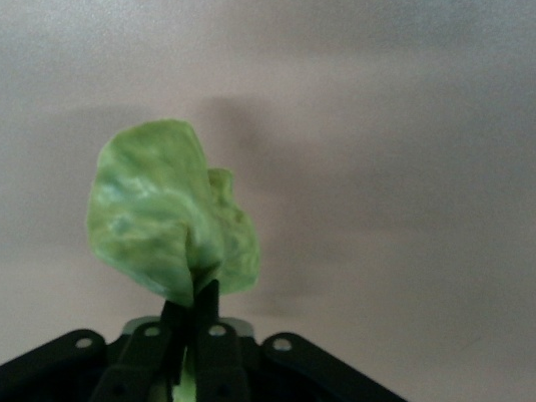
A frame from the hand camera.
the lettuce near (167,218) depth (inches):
5.4
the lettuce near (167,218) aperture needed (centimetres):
5.7
